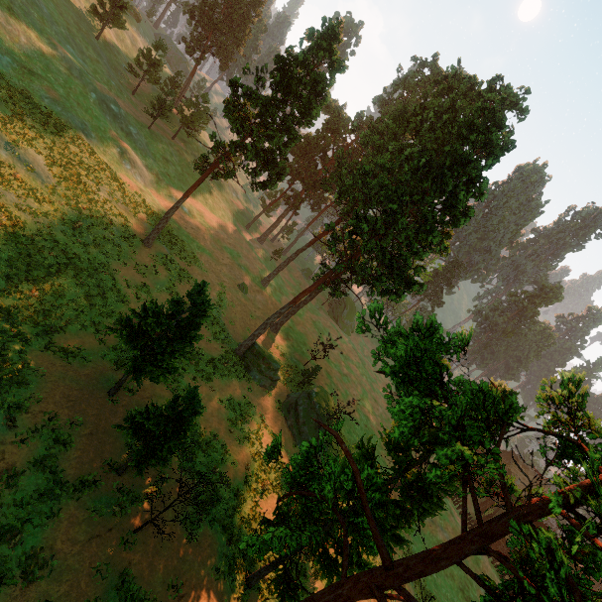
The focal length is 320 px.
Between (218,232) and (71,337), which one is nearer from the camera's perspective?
(71,337)

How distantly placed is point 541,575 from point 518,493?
334cm

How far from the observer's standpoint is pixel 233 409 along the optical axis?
1038 inches

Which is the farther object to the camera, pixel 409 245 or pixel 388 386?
pixel 409 245

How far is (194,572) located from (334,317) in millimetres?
52442

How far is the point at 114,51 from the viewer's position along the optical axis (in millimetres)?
50078

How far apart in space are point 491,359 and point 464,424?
280 ft

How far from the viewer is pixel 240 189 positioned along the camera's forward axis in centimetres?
7031

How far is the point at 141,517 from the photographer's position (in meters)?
14.8

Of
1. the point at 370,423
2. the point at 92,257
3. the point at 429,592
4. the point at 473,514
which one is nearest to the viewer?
the point at 92,257

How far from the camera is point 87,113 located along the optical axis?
110ft

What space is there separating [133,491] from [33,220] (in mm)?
18770

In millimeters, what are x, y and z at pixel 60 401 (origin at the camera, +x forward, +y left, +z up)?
(16402, 12191, -5095)

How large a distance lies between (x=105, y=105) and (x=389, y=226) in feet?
117

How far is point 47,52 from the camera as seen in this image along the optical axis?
31990 mm

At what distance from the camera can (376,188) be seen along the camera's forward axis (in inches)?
963

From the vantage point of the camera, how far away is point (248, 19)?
57476 millimetres

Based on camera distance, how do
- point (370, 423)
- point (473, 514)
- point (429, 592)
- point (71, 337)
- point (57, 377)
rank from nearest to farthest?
1. point (57, 377)
2. point (71, 337)
3. point (429, 592)
4. point (370, 423)
5. point (473, 514)

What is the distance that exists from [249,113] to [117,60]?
36534 millimetres

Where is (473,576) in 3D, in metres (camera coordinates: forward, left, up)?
(5.71, -3.12, -4.97)

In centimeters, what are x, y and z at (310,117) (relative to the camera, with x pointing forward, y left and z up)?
(2483, -80, 1442)

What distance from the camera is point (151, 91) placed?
5376cm

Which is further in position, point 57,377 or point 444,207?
point 444,207
